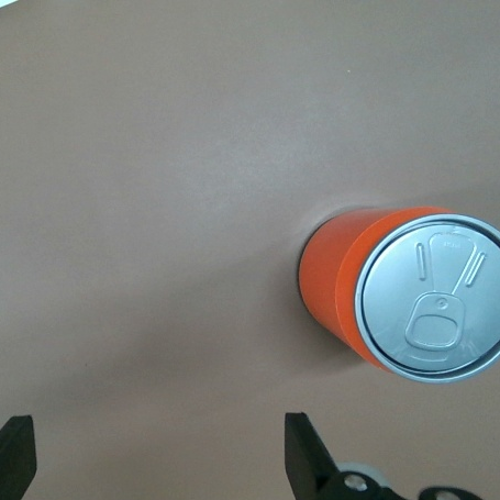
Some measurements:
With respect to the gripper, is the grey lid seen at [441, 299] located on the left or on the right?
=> right
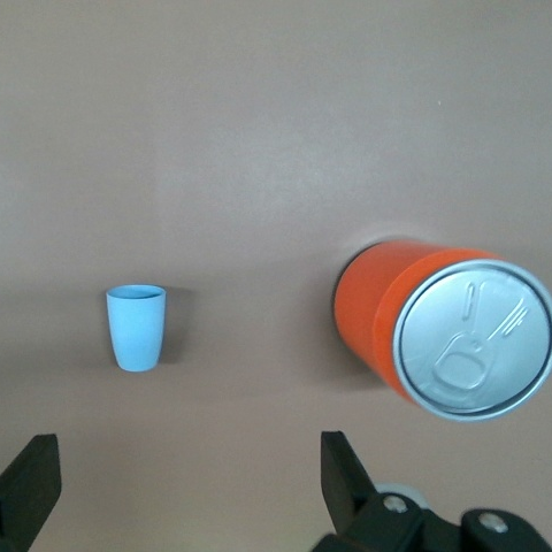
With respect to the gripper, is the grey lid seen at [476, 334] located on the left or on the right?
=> right
